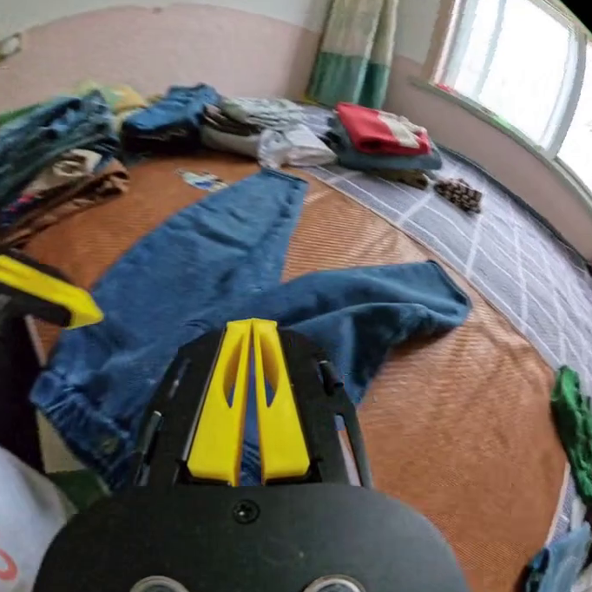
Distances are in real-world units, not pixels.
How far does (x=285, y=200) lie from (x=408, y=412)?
18.21 inches

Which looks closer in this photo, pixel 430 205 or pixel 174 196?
pixel 174 196

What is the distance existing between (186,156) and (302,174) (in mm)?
339

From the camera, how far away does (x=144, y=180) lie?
0.494 meters

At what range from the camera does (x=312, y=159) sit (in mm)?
666

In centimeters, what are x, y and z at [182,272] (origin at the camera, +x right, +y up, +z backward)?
(-15.9, 3.7, -32.2)

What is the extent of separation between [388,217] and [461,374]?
0.399 meters

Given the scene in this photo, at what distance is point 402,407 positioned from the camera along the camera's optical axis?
289 mm

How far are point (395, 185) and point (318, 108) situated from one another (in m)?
1.236

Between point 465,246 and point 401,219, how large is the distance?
8.95 inches

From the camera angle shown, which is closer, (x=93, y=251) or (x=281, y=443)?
(x=281, y=443)

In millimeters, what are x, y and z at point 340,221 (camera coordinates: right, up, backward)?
(98, 161, -521)

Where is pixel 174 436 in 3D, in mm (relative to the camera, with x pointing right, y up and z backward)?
(-35, -41, -58)

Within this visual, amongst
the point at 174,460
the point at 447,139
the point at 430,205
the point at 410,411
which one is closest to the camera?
the point at 174,460

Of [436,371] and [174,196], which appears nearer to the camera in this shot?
[436,371]

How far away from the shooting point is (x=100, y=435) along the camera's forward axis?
170 millimetres

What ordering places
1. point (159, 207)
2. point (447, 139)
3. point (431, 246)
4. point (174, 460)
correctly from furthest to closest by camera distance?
point (447, 139) → point (431, 246) → point (159, 207) → point (174, 460)

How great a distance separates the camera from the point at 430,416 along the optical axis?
11.35 inches

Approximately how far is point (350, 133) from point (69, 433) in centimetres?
94.8

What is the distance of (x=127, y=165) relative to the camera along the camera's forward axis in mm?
548

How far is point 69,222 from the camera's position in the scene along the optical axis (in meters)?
0.367

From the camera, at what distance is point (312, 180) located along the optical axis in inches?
24.33

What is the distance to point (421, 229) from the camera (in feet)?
1.948
